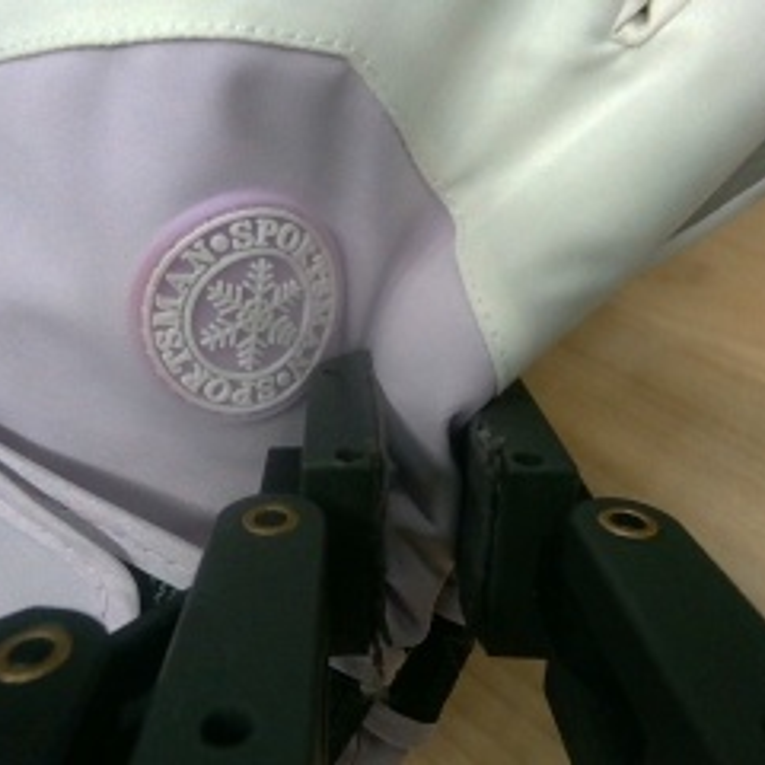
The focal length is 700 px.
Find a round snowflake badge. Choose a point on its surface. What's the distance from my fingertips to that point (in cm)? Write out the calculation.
Where the fingertips would meet: at (394, 422), depth ≈ 11.2 cm
Round snowflake badge: at (243, 313), depth ≈ 9.0 cm
Ahead = object depth − fingertip depth = 9.0 − 11.2 = -2.2 cm
Right of the fingertips ≈ -2.1 cm
Down from the fingertips ≈ -1.5 cm
Distance = √(ahead² + right² + down²) = √((-2.2)² + (-2.1)² + (-1.5)²) = 3.4 cm
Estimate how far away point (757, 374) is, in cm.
18.1
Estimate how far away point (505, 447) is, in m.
0.081
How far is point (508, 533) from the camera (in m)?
0.079
